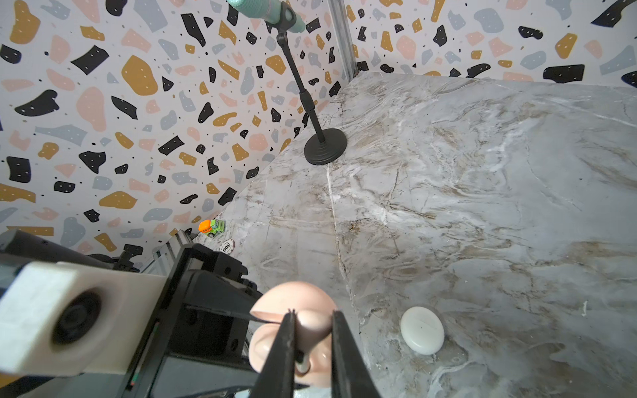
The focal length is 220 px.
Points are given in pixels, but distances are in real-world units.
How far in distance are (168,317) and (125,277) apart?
0.045 metres

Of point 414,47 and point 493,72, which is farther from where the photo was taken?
point 414,47

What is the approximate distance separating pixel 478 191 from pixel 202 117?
23.84 inches

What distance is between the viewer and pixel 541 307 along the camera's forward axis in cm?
26.4

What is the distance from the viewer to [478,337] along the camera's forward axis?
0.882ft

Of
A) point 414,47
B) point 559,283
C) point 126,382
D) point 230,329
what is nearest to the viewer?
point 126,382

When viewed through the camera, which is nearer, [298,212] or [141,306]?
[141,306]

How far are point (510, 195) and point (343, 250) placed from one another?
276 mm

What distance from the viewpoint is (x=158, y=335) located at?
0.134 m

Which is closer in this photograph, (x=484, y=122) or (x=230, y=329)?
(x=230, y=329)

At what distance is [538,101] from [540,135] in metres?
0.090

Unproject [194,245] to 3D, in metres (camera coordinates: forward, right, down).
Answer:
(0.167, -0.089, 0.034)

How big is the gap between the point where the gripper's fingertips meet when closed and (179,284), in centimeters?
10.4

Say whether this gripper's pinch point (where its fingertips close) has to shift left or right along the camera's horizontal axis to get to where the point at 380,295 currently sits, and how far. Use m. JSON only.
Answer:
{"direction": "right", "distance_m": 0.102}

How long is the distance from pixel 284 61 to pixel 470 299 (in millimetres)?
665

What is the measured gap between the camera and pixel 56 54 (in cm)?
38.0

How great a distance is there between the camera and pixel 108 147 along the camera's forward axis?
0.462 metres

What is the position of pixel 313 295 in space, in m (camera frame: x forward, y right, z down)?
(0.109, 0.000, 0.045)

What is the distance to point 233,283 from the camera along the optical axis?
0.167 m

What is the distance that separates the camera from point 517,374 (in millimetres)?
241

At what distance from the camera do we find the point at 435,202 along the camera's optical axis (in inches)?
15.29

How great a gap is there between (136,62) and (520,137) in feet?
2.436

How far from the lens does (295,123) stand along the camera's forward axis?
2.410 feet

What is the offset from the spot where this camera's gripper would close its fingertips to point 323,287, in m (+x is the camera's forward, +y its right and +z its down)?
(0.280, 0.017, 0.092)

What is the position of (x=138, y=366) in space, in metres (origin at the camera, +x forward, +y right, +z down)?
(0.130, -0.102, 0.093)

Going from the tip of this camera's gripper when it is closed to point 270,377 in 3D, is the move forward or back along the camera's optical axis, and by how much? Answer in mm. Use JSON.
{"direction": "back", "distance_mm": 32}

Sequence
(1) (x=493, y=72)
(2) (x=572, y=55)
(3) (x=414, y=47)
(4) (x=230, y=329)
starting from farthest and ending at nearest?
1. (3) (x=414, y=47)
2. (1) (x=493, y=72)
3. (2) (x=572, y=55)
4. (4) (x=230, y=329)
